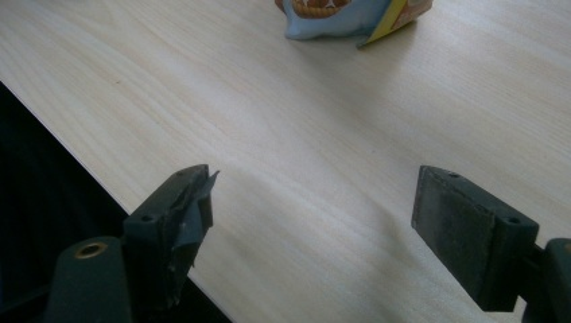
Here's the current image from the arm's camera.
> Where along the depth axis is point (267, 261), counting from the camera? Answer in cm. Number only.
11.3
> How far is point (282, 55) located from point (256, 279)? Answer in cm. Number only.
11.2
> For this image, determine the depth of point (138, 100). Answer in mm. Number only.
146
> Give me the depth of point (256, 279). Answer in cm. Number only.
11.1
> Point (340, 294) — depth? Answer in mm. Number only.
108
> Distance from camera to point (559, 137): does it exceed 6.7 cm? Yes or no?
Yes.
